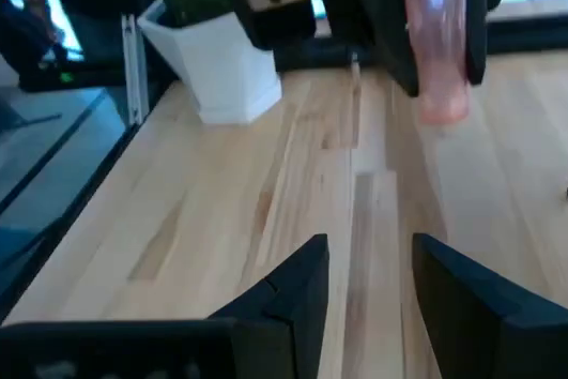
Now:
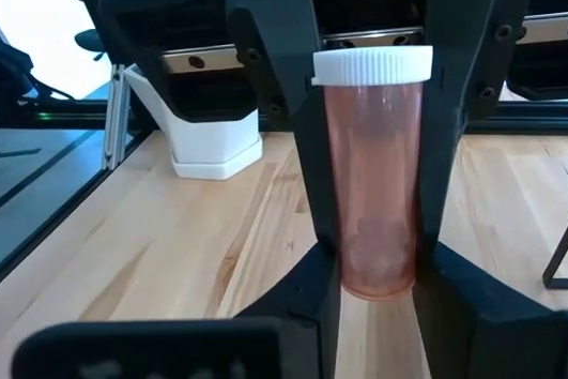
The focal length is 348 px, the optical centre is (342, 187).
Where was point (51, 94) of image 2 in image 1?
[67, 54]
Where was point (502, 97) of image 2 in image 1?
[526, 11]
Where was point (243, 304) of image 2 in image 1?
[283, 236]
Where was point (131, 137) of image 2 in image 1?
[151, 89]
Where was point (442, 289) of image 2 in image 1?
on the gripper
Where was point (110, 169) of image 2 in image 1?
[138, 124]
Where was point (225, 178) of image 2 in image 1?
[248, 121]
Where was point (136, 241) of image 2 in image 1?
[176, 188]
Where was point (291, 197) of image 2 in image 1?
[315, 135]
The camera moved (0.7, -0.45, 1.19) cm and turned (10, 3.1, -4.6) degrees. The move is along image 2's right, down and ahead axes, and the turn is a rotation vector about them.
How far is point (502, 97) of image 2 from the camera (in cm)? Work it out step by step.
Same point in image 1: (526, 11)
Lens distortion: small
Without the rotation = (526, 11) rotated by (-10, -3.1, 4.6) degrees = (502, 98)
Parallax in y = 98 − 97 = 1 px, too small to triangulate
Depth ≈ 60.9 cm
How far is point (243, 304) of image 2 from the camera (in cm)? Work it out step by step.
Same point in image 1: (283, 236)
Lens distortion: small
Without the rotation = (283, 236) rotated by (-10, -3.1, 4.6) degrees = (254, 295)
Parallax in x = 254 − 243 = 11 px
Pixels from centre = 254 − 342 = -88 px
Depth = (focal length × move right − pixels from centre × move ahead) ÷ parallax = (348 × 0.7 − (-88) × 1.19) ÷ 11 = (243.6 − (-104.72)) ÷ 11 = 348.32 ÷ 11 = 31.7 cm
